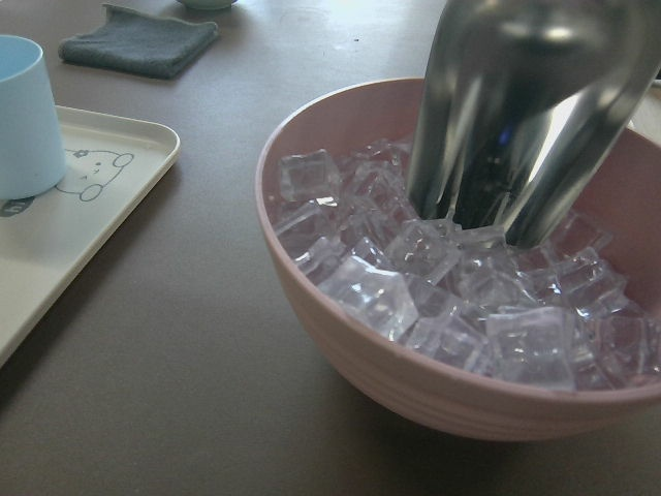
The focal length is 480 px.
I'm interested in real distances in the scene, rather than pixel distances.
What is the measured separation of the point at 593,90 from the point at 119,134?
0.334m

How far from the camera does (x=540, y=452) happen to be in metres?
0.220

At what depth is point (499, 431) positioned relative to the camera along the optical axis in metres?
0.151

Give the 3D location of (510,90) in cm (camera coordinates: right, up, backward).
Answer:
(7.3, 6.5, -19.6)

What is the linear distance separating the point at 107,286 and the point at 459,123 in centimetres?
20.9

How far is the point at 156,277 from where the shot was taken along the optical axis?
0.282 meters

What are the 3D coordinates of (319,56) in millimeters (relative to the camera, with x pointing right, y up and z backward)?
(-12, 211, -522)

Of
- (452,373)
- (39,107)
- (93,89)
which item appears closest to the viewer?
(452,373)

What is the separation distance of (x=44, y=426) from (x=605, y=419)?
22.4 centimetres

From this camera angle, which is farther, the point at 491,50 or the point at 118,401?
the point at 118,401

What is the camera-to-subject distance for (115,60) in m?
0.463

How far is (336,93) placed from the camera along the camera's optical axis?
9.51 inches

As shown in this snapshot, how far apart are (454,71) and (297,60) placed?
341 millimetres

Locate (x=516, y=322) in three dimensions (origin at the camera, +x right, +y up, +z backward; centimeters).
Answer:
(6.7, -2.6, -17.3)

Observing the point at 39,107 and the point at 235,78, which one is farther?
the point at 235,78

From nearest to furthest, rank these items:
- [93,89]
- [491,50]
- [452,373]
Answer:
[452,373] → [491,50] → [93,89]

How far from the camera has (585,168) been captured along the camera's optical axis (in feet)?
0.680

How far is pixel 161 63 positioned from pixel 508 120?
370 mm

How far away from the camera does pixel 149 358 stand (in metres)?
0.244

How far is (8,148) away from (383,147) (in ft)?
0.740

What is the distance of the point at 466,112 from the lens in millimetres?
207

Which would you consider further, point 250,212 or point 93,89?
point 93,89

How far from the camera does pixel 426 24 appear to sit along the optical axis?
0.611 meters
